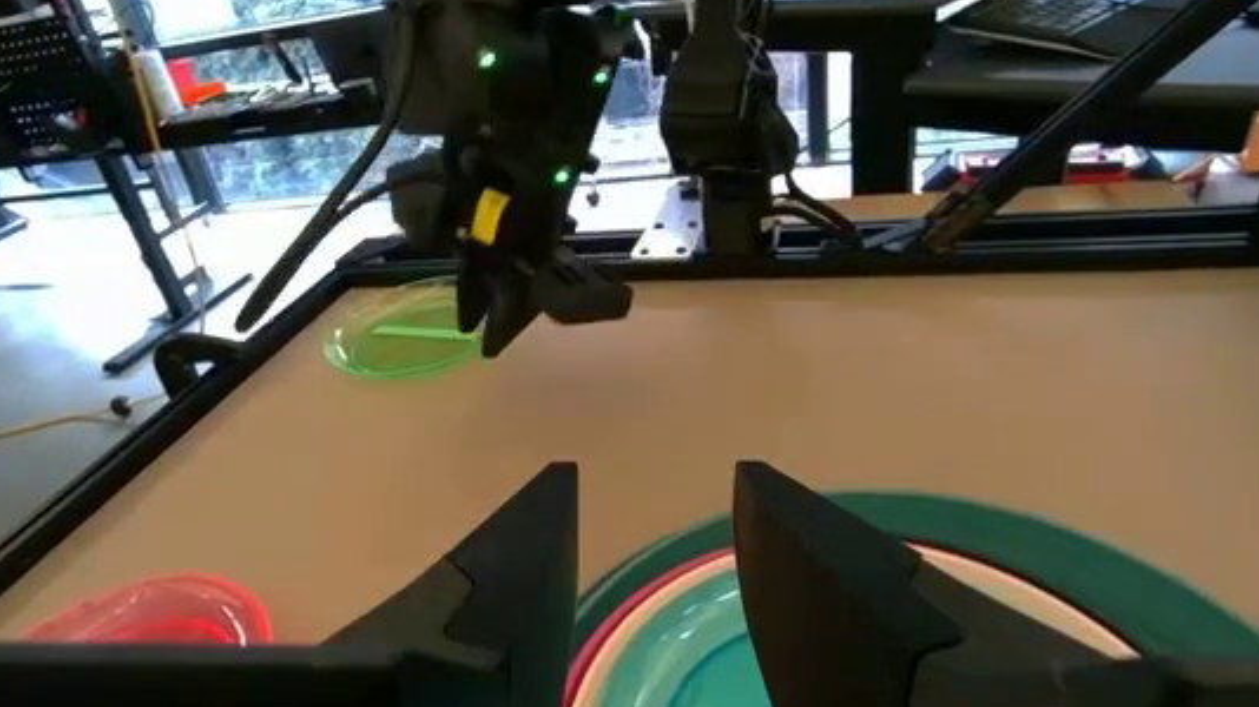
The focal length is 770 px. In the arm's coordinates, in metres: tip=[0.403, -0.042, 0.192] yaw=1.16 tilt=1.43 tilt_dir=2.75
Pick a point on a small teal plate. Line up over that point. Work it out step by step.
Small teal plate: at (694, 694)
Going straight down, the gripper lands: below the picture
Offset right in the picture: about 0.008 m
Offset up in the picture: about 0.089 m
Picture right, in the arm's axes = (cos(yaw), sin(yaw)) = (cos(1.16), sin(1.16)) = (0.399, 0.917)
Picture up, in the arm's axes = (-sin(yaw), cos(yaw)) = (-0.917, 0.399)
Move = offset right * picture right + offset up * picture up = 0.008 * (0.399, 0.917) + 0.089 * (-0.917, 0.399) = (-0.078, 0.043) m
Goal = tip + move = (0.403, -0.042) + (-0.078, 0.043) = (0.325, 0.001) m
Length of the move = sqrt((-0.078)^2 + 0.043^2) = 0.089 m
Lined up to begin with (within 0.02 m)? 0.089 >= 0.02, so no
